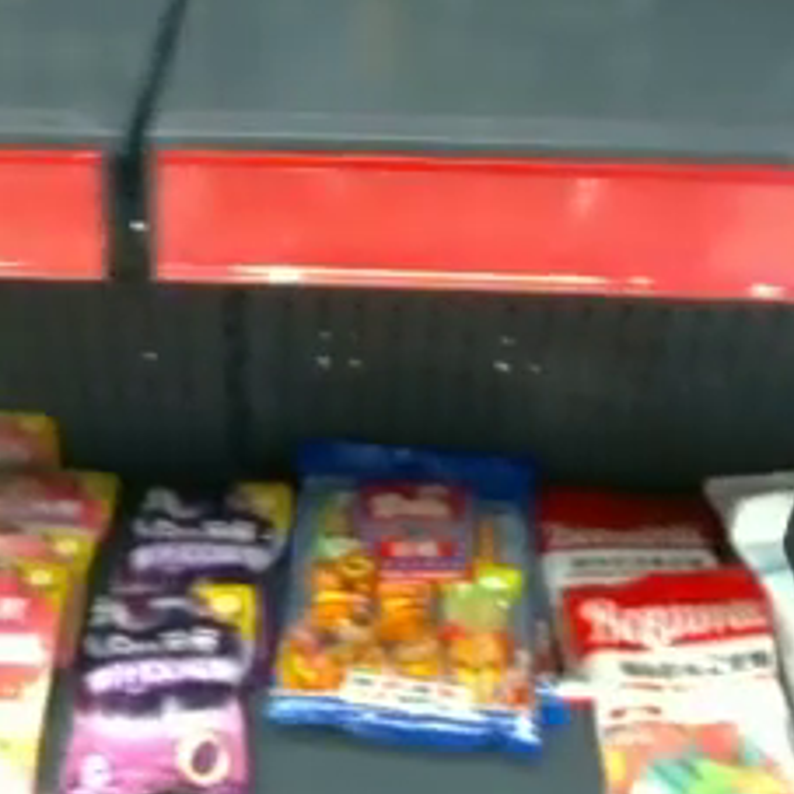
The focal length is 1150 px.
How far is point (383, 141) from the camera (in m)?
0.353
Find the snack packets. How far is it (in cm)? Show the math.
Position in the image: (376, 613)
Edges: (291, 581), (544, 613)
Size in the image = √((544 - 291)² + (613 - 581)²) = 255 px
Physical size ≈ 16.1 cm
Depth = focal length · physical size / size in the image = 1150 · 16.1 / 255 = 72.6 cm
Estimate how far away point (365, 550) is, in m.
0.749
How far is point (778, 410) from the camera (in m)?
0.783
